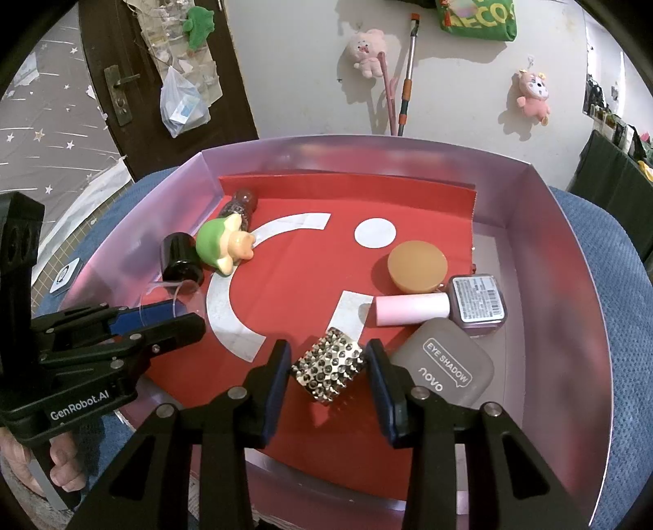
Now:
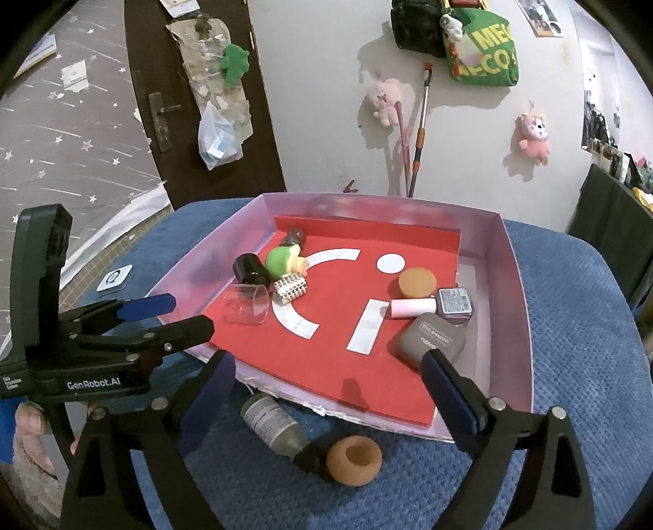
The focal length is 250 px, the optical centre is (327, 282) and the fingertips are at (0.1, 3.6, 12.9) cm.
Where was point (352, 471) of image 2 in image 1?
out of view
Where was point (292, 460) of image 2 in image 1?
out of view
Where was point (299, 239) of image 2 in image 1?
[245, 205]
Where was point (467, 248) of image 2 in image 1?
[482, 211]
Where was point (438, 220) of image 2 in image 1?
[442, 171]
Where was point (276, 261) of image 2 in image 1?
[207, 240]
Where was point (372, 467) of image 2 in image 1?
out of view
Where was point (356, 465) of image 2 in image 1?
out of view
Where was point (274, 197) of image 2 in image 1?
[217, 153]
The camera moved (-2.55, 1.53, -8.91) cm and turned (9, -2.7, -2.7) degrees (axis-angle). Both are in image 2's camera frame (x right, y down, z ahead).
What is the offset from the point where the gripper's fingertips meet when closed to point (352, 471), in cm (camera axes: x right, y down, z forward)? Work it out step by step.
Match in image 1: out of view, so can't triangulate
Estimated depth ≈ 11.9 cm
Right of the camera ≈ 1.6 cm
Down from the camera ≈ 11.4 cm
Offset = (right, down, depth) − fingertips = (1.6, 11.4, 11.9) − (0.1, 3.6, 12.9) = (1.5, 7.8, -1.0) cm
Between the fingers? no
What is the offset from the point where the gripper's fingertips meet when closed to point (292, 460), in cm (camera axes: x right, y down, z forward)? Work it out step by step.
Match in image 1: out of view, so can't triangulate
Estimated depth ≈ 13.4 cm
Right of the camera ≈ -2.3 cm
Down from the camera ≈ 11.8 cm
Offset = (right, down, depth) − fingertips = (-2.3, 11.8, 13.4) − (0.1, 3.6, 12.9) = (-2.4, 8.2, 0.5) cm
Between the fingers? no
